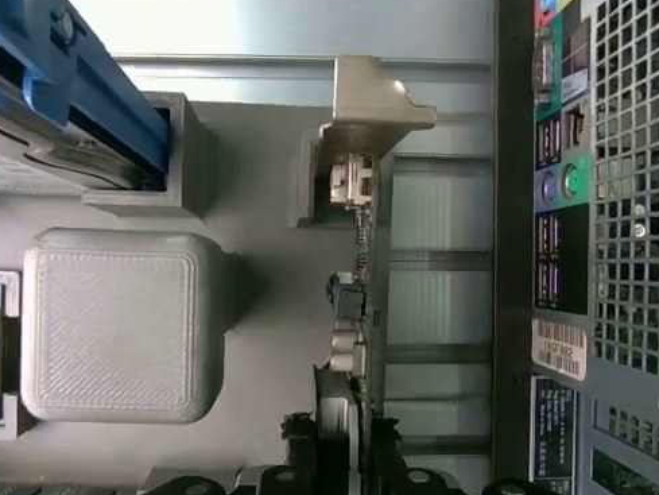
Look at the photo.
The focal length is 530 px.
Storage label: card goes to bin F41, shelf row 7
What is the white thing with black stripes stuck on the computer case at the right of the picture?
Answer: It is a barcode label.
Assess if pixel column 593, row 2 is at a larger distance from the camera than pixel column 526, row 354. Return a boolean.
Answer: false
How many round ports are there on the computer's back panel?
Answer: There are two round ports.
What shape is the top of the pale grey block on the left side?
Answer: It is a square with rounded corners.
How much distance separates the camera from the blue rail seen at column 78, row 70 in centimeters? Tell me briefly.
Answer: Looks like 10.1 cm.
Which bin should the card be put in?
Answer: The card should go in bin F41.
